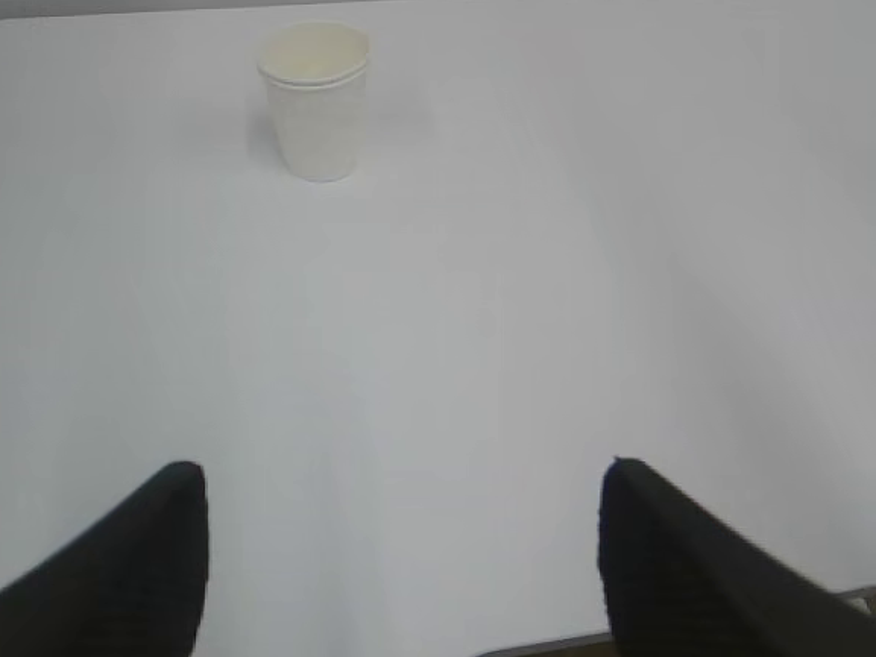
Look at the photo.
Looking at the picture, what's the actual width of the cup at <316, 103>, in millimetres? 62 millimetres
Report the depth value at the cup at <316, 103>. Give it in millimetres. 468 millimetres
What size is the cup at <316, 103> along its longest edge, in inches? 4.0 inches
